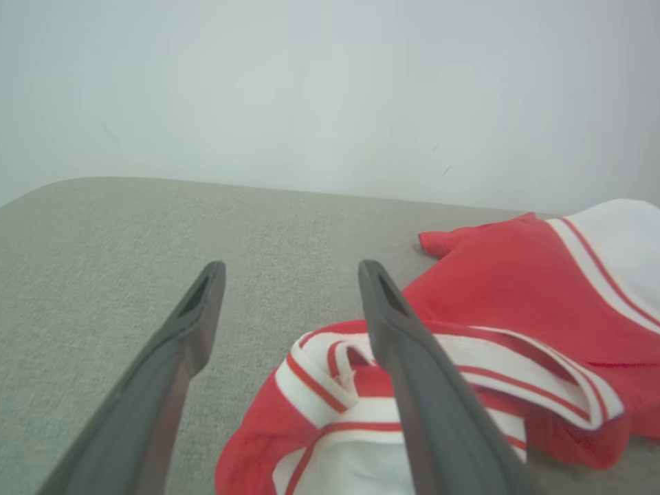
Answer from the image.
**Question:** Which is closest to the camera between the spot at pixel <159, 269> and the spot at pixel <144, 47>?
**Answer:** The spot at pixel <159, 269>.

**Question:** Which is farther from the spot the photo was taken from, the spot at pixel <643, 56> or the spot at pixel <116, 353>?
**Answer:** The spot at pixel <643, 56>.

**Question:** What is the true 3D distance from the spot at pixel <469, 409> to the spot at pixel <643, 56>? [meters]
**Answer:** 0.741m.

